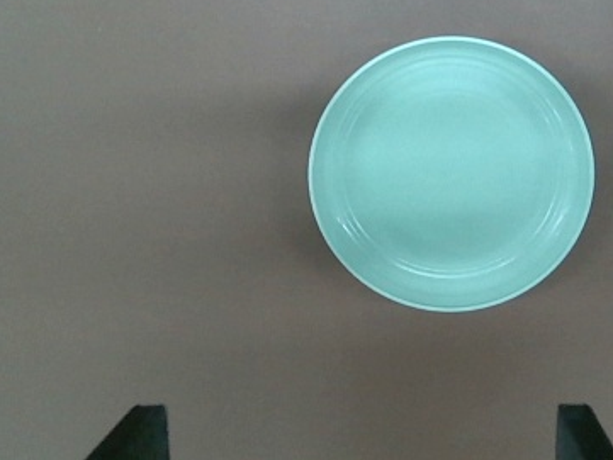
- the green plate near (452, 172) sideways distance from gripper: 43mm to the right
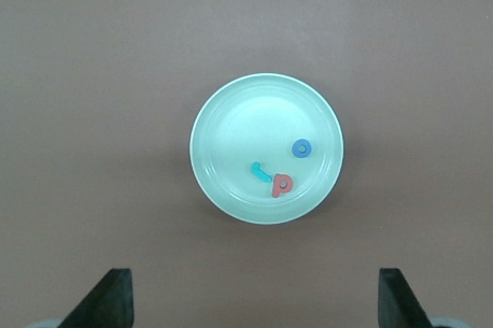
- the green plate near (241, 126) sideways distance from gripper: 46mm to the left
